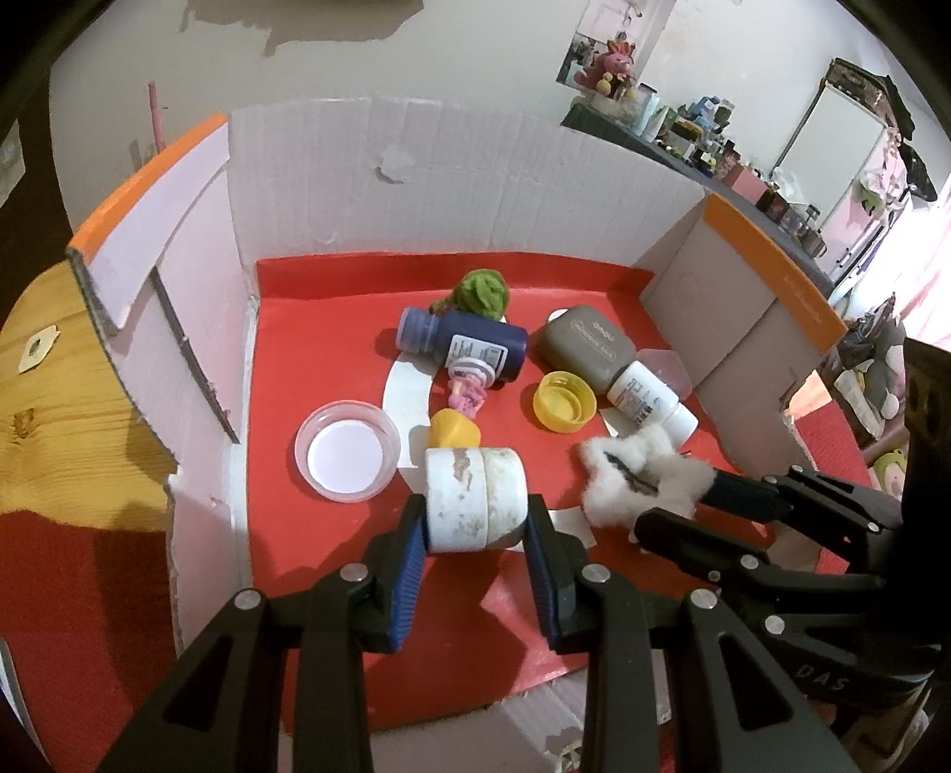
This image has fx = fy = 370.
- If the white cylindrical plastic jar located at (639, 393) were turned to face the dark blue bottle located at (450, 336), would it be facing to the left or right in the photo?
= left
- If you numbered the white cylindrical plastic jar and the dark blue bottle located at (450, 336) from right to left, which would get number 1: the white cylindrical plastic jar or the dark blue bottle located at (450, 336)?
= the white cylindrical plastic jar
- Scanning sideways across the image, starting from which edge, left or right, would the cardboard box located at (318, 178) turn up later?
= right
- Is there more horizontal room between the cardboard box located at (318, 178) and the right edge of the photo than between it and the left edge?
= yes
